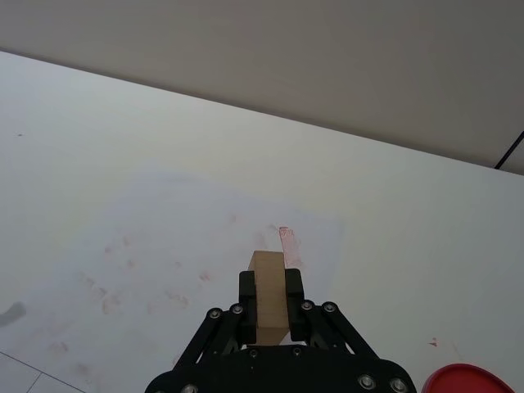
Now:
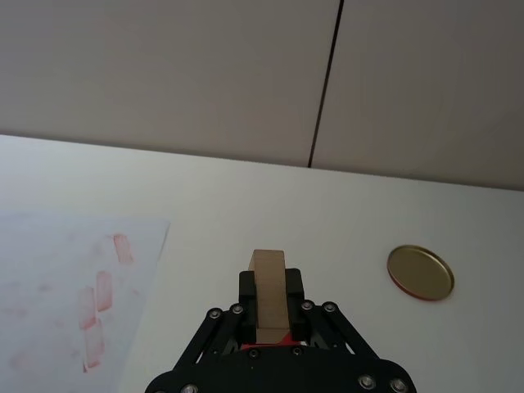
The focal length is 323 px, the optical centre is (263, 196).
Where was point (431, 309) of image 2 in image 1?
out of view
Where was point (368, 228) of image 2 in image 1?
out of view
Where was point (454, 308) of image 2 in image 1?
out of view
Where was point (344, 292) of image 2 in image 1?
out of view
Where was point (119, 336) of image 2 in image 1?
hidden
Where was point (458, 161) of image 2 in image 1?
out of view
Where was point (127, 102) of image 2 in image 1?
[281, 62]
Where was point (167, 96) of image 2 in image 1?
[333, 59]
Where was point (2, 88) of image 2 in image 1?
[149, 34]
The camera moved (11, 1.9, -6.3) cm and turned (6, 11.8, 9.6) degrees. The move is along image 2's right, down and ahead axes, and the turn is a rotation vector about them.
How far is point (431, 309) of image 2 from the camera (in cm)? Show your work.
Match in image 1: out of view, so can't triangulate
Estimated depth ≈ 33.1 cm
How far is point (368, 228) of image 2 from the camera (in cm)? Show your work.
Match in image 1: out of view, so can't triangulate
Estimated depth ≈ 40.3 cm
